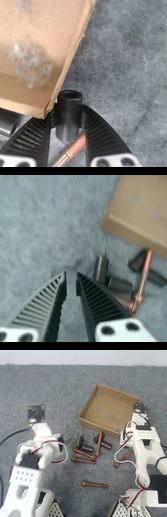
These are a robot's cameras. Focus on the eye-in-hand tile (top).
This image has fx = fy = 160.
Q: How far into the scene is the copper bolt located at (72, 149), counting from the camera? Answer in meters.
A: 0.134 m.
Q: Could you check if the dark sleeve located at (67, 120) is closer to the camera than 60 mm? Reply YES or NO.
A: NO.
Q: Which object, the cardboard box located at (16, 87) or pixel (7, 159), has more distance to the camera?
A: The cardboard box located at (16, 87).
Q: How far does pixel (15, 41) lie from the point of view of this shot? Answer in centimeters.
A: 11.8 cm.
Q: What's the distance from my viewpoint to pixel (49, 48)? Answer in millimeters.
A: 118 mm.
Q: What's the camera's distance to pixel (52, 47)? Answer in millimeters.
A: 118 mm.
